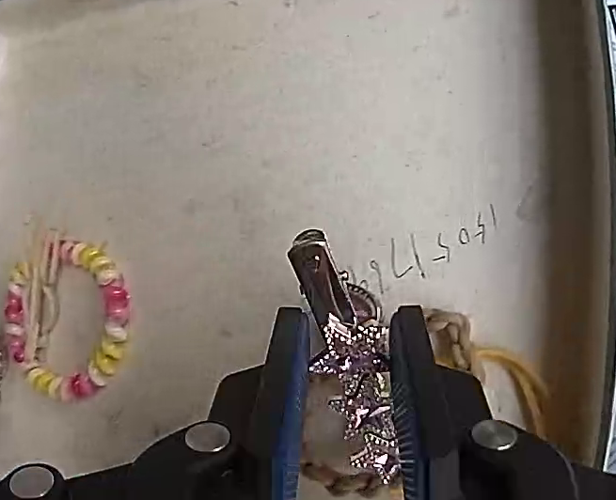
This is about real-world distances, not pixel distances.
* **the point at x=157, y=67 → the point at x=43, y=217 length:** 8.2 cm
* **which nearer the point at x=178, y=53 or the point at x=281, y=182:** the point at x=281, y=182
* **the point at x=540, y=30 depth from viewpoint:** 15.9 cm
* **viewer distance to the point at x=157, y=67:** 21.9 cm
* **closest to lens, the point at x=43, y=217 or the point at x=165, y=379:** the point at x=165, y=379
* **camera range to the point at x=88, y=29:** 24.3 cm
